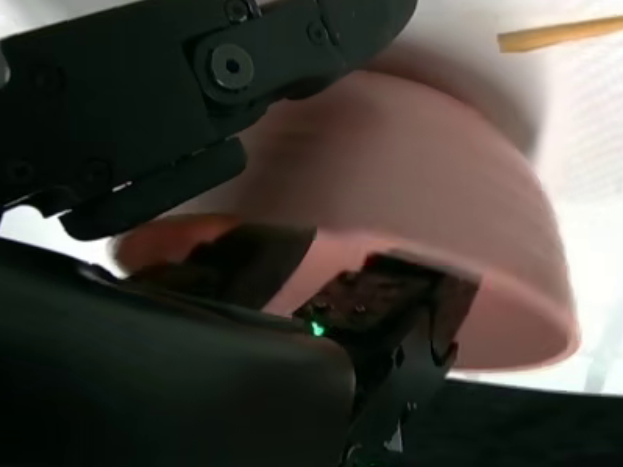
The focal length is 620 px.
> Depth estimate for point column 319, row 24, please.
The distance from the camera to point column 319, row 24 is 101 mm.
> Depth estimate for point column 36, row 156, please.
The distance from the camera to point column 36, row 156 is 76 mm.
> Depth estimate for point column 309, row 3, please.
The distance from the camera to point column 309, row 3 is 100 mm.
